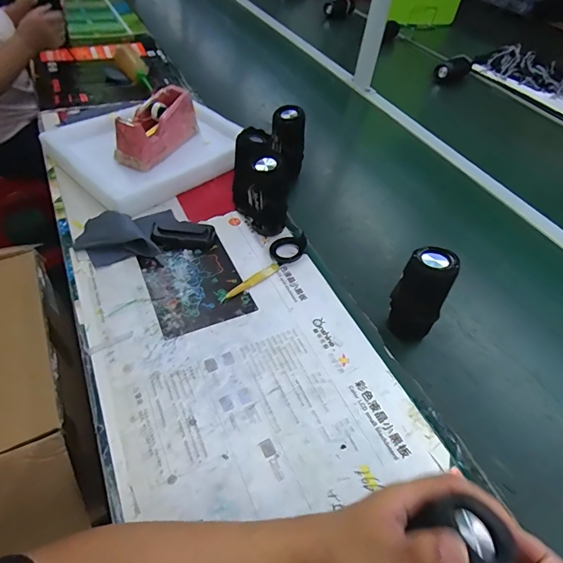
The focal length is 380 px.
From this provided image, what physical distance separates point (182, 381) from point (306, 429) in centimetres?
17.4

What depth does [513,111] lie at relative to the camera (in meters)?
1.396

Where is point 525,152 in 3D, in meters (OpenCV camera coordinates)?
(0.913, -0.483, 1.436)

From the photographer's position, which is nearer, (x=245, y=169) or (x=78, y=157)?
(x=245, y=169)

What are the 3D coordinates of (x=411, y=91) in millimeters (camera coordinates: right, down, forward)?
(610, -892, 1801)

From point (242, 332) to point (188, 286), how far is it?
124 mm

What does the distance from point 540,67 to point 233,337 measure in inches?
63.42

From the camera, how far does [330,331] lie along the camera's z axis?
1.907 feet

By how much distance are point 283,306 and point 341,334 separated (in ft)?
0.324

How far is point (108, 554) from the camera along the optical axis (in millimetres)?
329

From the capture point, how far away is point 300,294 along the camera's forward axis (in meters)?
0.625

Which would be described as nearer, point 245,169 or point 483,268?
point 245,169

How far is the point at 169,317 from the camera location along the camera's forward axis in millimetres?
574

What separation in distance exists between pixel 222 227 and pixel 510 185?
1.307 meters

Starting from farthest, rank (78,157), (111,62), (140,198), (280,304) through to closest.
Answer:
1. (111,62)
2. (78,157)
3. (140,198)
4. (280,304)

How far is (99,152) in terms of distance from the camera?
0.931 meters

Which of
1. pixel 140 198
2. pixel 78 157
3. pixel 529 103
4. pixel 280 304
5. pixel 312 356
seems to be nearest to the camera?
pixel 312 356

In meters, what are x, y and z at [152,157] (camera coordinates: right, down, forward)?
(-0.269, -0.259, 0.802)

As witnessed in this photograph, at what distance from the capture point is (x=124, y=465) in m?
0.437

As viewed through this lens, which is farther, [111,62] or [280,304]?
[111,62]

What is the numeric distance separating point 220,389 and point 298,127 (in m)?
0.541

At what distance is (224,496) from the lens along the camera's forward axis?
1.393 ft

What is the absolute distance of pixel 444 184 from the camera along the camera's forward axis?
2.880 feet
